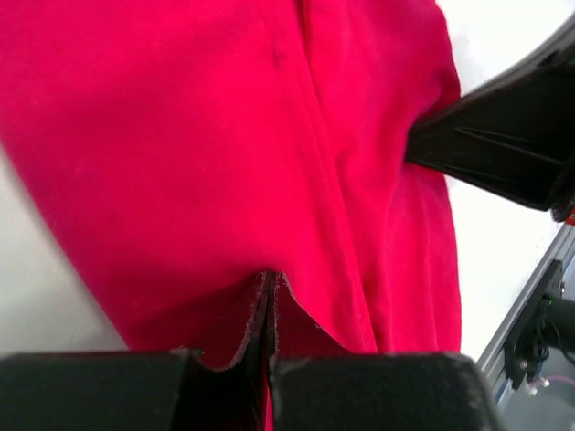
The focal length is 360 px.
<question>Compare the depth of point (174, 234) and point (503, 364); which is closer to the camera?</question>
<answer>Point (174, 234)</answer>
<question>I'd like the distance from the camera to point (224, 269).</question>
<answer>133 millimetres</answer>
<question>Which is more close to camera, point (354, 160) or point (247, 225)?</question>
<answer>Point (247, 225)</answer>
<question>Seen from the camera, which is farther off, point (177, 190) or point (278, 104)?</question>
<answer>Point (278, 104)</answer>
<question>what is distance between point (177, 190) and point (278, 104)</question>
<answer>55 millimetres</answer>
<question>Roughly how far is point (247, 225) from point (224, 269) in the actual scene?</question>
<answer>19 millimetres</answer>
